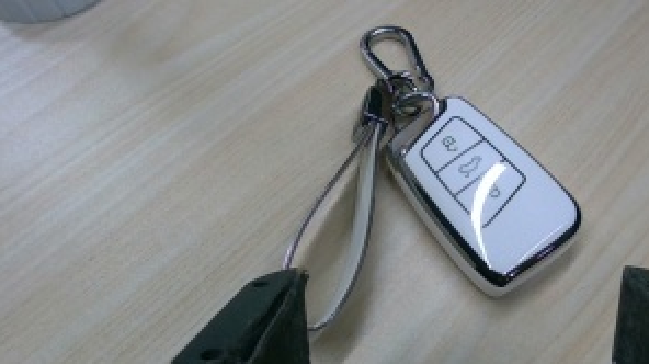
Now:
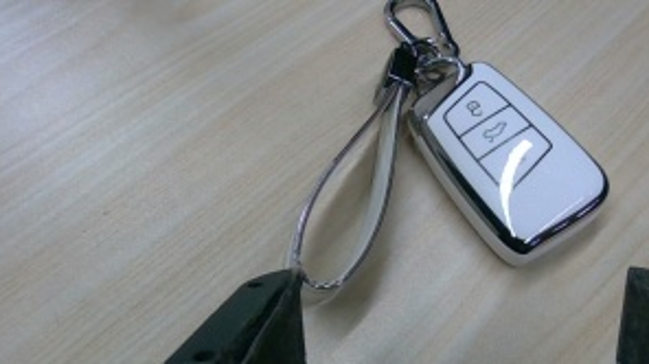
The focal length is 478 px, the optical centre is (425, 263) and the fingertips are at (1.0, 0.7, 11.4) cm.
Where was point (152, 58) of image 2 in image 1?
[132, 99]
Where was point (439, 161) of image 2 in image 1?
[418, 196]
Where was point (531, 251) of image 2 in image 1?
[509, 283]
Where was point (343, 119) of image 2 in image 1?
[323, 155]
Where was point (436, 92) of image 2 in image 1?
[413, 128]
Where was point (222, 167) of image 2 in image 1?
[206, 207]
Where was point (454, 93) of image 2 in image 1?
[431, 128]
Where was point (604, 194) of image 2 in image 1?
[577, 224]
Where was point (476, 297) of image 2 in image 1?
[458, 329]
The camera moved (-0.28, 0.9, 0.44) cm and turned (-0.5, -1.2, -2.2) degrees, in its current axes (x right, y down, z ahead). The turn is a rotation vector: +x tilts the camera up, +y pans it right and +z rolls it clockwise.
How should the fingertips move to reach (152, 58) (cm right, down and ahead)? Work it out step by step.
Same point in image 1: (132, 99)
Lens distortion: small
With the camera's turn undone = (132, 99) rotated by (0.5, 1.2, 2.2) degrees = (151, 86)
Disparity in y = 86 - 58 = 28 px
Pixels from centre = 86 - 263 = -177 px
Depth = (focal length * move down - pixels from centre * move ahead) / disparity = (478 * 0.9 - (-177) * 0.44) / 28 = (430.2 - (-77.88)) / 28 = 508.08 / 28 = 18.1 cm
Right of the camera: about -10.5 cm
Down from the camera: about -7.9 cm
From the fingertips = (right, down, depth) - fingertips = (-10.5, -7.9, 18.1) - (1.0, 0.7, 11.4) = (-11.5, -8.6, 6.7) cm
Would the fingertips close on that exact spot? no
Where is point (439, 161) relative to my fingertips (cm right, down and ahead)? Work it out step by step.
Same point in image 1: (418, 196)
Lens distortion: small
With the camera's turn undone = (418, 196) rotated by (0.5, 1.2, 2.2) degrees = (431, 192)
Disparity in y = 192 - 161 = 31 px
Pixels from centre = 192 - 263 = -71 px
Depth = (focal length * move down - pixels from centre * move ahead) / disparity = (478 * 0.9 - (-71) * 0.44) / 31 = (430.2 - (-31.24)) / 31 = 461.44 / 31 = 14.9 cm
Right of the camera = (x - centre x) * depth / focal length = (439 - 425) * 14.9 / 478 = 0.4 cm
Down from the camera = (y - centre y) * depth / focal length = (161 - 263) * 14.9 / 478 = -3.2 cm
From the fingertips = (right, down, depth) - fingertips = (0.4, -3.2, 14.9) - (1.0, 0.7, 11.4) = (-0.6, -3.9, 3.5) cm
Would the fingertips close on that exact spot? no
